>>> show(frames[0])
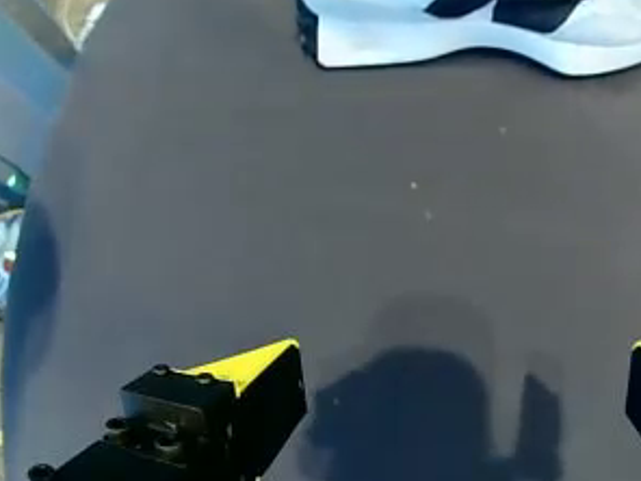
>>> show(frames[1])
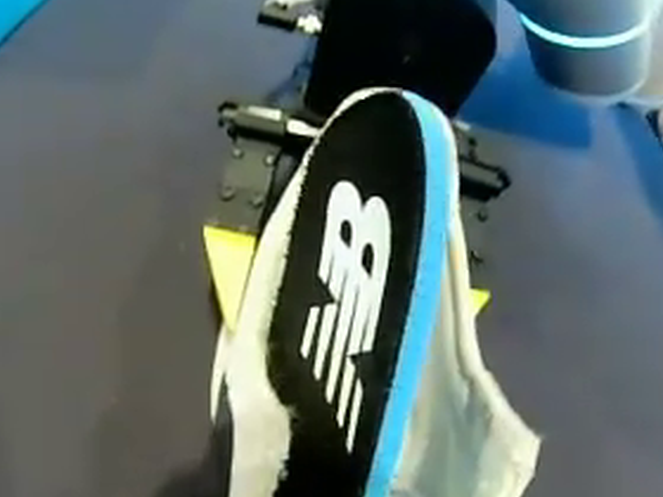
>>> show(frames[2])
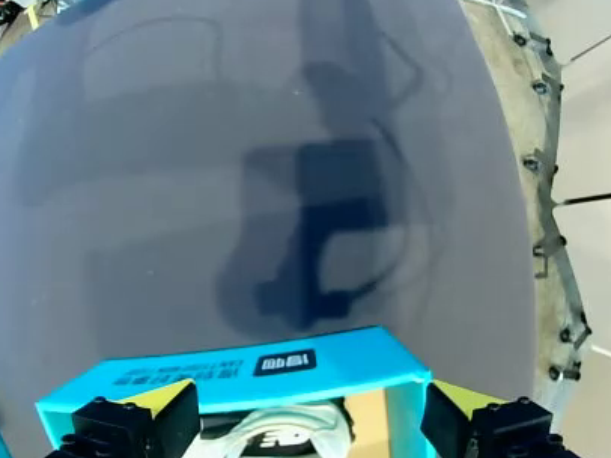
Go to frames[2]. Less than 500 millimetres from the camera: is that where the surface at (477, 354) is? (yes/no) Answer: yes
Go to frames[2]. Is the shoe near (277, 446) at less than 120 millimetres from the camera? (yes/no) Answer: no
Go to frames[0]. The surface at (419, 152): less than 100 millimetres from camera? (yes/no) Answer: no
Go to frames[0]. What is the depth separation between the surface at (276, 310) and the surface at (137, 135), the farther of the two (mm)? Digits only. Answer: 52
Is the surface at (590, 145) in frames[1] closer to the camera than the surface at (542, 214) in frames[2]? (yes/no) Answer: yes
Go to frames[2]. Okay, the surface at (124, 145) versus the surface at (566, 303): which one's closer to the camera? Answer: surface at (124, 145)
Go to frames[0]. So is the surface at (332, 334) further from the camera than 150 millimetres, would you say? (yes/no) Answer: yes
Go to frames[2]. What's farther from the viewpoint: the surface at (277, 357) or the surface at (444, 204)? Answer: surface at (444, 204)
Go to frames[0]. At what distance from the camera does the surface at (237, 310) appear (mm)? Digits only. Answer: 259
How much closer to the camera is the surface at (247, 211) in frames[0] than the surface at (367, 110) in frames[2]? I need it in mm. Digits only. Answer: 92
